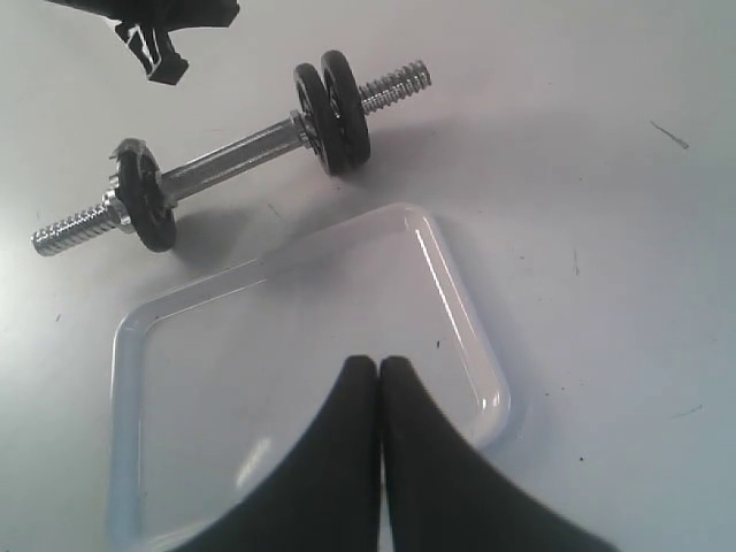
**Ranking point [397, 108] and point [553, 138] by distance from the camera, which comes out farther? Format: JSON**
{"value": "point [397, 108]"}

**Out of point [566, 510] and point [145, 284], which one is the farther away? Format: JSON**
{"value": "point [145, 284]"}

**How far is point [397, 108] from point [607, 168], in mm? Format: JSON**
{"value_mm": 190}

**Distance of point [566, 510] relative to point [611, 137], in mm? Format: JSON**
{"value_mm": 267}

**Find the distance between point [607, 168] and the camera. Report lengths in mm. Format: JSON**
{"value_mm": 411}

**Tell me how far into the scene point [611, 137] sits, measured from the camera. Report lengths in mm. Format: JSON**
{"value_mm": 427}

